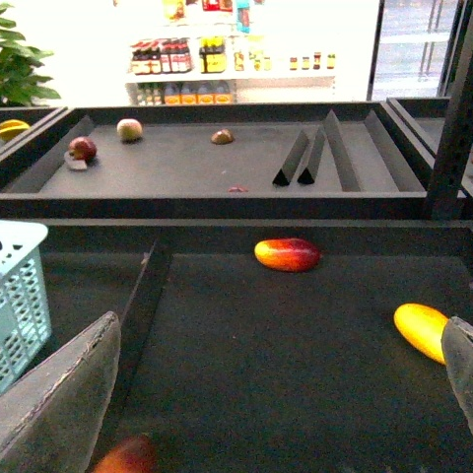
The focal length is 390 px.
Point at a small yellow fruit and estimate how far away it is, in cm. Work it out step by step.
Pixel: (420, 322)
Edges: (415, 347), (435, 310)
Size in pixels = sqrt((435 - 415)^2 + (347 - 310)^2) = 42 px
True size: about 6.6 cm
Depth = focal length * true size / size in pixels = 390 * 6.6 / 42 = 61.3 cm
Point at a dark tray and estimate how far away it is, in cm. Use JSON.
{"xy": [255, 369], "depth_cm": 58.0}
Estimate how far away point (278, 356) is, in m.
0.60
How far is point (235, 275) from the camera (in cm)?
75.4
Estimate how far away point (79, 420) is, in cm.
7.9
